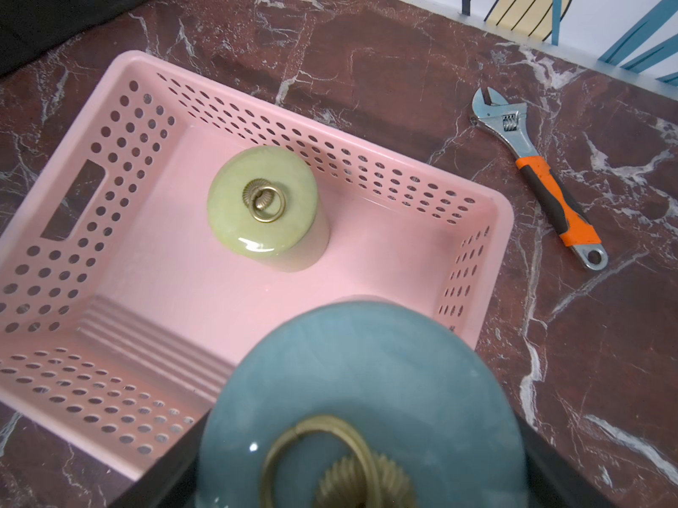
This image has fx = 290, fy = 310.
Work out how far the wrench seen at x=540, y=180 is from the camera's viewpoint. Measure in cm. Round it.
27
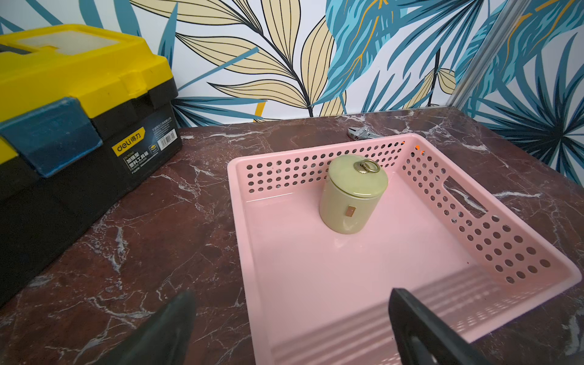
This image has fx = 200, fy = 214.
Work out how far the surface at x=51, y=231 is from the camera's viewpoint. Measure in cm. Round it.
24
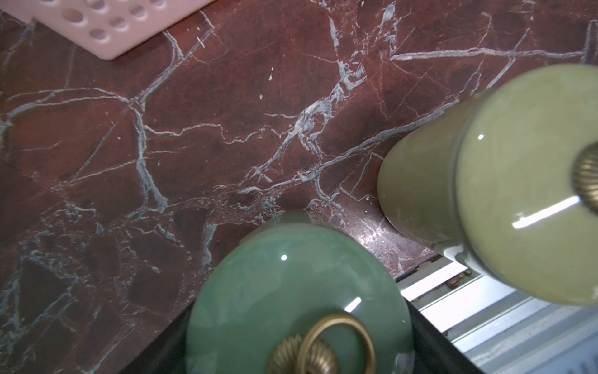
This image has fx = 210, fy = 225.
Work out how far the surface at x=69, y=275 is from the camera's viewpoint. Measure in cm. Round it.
16
